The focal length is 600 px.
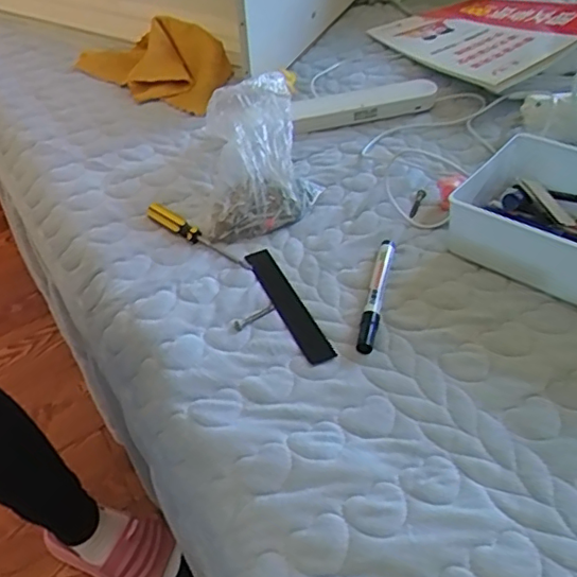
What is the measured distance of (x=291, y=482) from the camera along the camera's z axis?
1.331 ft

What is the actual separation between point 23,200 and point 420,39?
2.011ft

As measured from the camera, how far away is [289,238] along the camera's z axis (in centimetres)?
60.4

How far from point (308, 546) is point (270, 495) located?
0.042 m

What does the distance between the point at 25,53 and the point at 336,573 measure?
2.864ft

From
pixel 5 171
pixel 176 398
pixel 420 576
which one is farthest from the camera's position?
pixel 5 171

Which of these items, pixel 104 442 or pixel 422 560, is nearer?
pixel 422 560

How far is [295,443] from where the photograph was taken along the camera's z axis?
16.79 inches

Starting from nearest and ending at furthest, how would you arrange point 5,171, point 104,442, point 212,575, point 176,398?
point 212,575
point 176,398
point 5,171
point 104,442

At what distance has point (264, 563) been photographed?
14.98 inches

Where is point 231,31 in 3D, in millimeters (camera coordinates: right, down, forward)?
(-81, -367, 864)

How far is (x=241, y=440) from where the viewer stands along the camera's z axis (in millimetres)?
434

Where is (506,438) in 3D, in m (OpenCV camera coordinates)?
(0.154, 0.106, 0.426)

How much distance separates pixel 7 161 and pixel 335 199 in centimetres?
42.4

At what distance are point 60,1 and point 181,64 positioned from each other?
33.9 cm

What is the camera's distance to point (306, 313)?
528mm

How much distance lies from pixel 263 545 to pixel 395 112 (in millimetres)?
548

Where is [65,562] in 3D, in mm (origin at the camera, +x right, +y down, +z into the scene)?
(-305, 374, 825)

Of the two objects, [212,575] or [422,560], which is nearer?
[422,560]

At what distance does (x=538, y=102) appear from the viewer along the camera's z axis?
2.249ft

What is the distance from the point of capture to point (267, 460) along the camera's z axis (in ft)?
1.375

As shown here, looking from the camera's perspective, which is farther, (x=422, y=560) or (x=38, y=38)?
(x=38, y=38)

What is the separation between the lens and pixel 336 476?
16.04 inches
